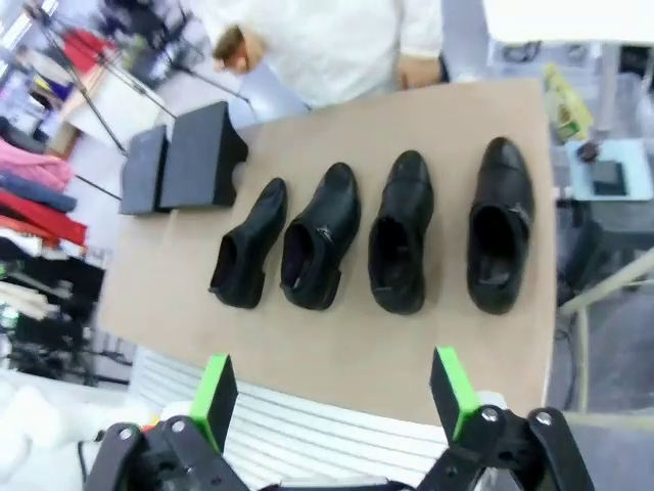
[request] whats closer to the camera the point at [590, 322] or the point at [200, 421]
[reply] The point at [200, 421].
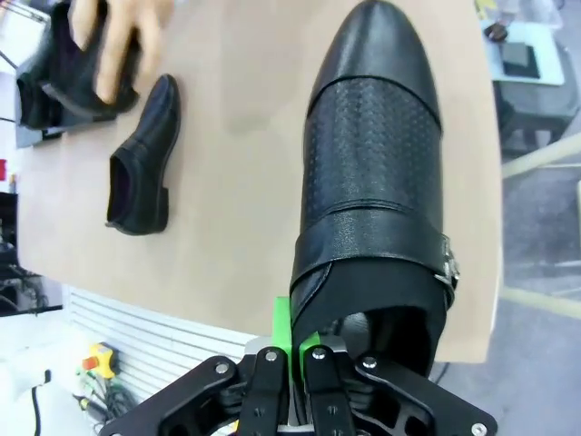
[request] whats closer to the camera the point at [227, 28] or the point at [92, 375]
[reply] The point at [227, 28].
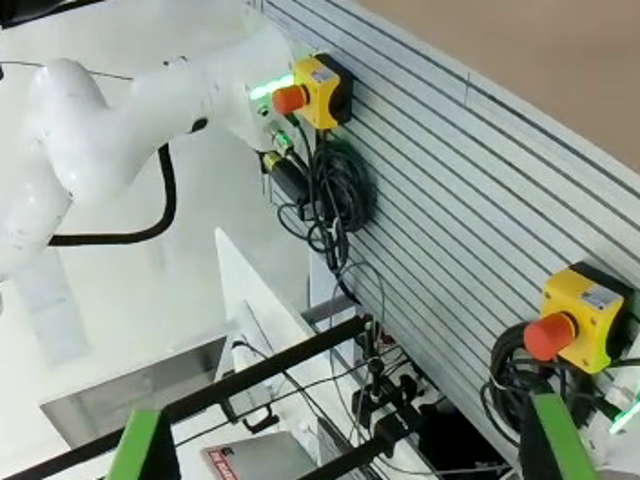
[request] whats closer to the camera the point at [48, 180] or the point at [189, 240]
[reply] The point at [48, 180].
